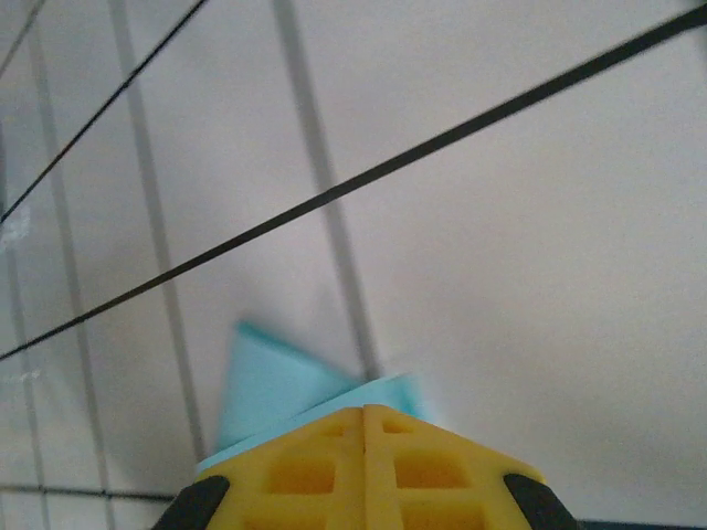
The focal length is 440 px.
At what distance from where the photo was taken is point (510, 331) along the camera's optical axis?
4.26 inches

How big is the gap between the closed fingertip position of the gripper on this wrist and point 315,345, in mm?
56

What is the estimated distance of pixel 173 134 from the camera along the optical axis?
19.1 cm

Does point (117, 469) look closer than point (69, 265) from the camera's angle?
Yes

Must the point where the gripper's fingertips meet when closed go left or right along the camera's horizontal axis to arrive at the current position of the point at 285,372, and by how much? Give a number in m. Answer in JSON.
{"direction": "left", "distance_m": 0.025}

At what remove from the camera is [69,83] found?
0.252m

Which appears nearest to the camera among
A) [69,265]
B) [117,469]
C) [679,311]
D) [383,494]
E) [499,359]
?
[383,494]

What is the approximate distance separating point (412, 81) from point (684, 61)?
6.2 centimetres

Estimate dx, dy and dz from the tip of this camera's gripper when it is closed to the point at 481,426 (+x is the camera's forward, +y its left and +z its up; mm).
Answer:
(20, -31, -7)

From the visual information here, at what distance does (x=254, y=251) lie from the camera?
16.3 cm

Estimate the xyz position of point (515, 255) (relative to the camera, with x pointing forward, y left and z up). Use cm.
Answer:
(10.7, -4.0, 0.3)

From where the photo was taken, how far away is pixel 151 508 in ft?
0.701

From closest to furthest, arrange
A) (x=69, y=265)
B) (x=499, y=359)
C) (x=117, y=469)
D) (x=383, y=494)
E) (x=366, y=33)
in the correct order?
(x=383, y=494) → (x=499, y=359) → (x=366, y=33) → (x=117, y=469) → (x=69, y=265)

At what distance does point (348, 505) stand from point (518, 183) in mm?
82

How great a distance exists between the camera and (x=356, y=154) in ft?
0.439

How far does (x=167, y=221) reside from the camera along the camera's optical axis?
0.196 m

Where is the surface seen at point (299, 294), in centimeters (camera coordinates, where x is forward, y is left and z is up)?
(15.0, 1.8, -0.8)

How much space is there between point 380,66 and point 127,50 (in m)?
0.153

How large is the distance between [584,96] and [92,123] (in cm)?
24.6

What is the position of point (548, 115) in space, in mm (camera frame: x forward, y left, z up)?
(101, -46, 36)

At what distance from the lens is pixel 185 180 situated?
0.187 metres

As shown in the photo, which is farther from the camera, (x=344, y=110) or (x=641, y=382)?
(x=344, y=110)

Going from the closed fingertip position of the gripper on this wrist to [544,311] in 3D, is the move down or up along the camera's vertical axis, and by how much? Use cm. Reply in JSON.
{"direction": "up", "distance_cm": 2.4}

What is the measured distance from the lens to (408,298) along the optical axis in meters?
0.125

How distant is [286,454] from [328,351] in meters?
0.072

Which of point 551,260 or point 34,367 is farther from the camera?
point 34,367
